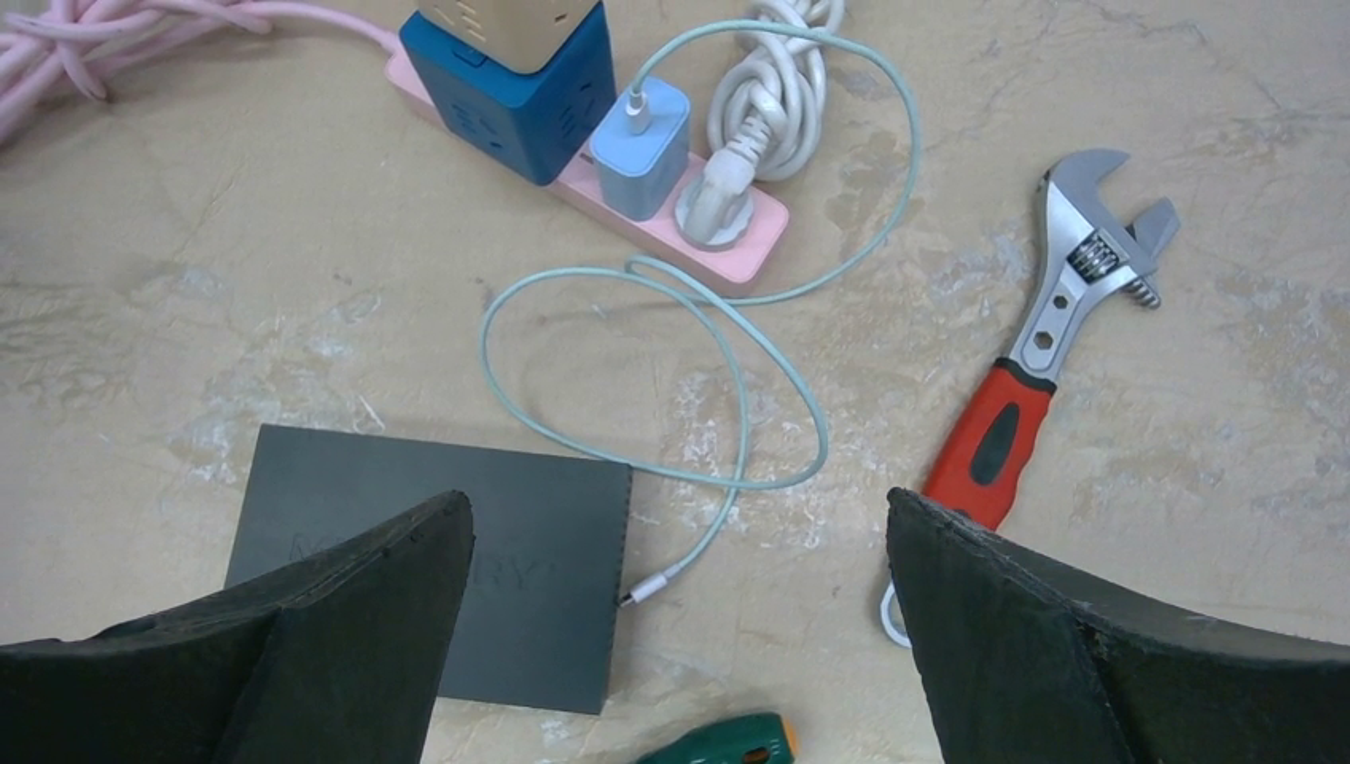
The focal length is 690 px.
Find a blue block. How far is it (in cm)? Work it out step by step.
Position in the image: (639, 159)
Edges: (605, 203), (680, 90)
Size in the image = sqrt((680 - 605)^2 + (203 - 90)^2) = 136 px
True size ≈ 5.6 cm
Distance from the camera = focal length * true size / size in the image = 690 * 5.6 / 136 = 28.4 cm
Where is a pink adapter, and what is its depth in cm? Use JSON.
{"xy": [728, 269], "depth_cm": 30.3}
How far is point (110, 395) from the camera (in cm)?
31.8
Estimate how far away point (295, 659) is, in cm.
8.1
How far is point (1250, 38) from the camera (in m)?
0.359
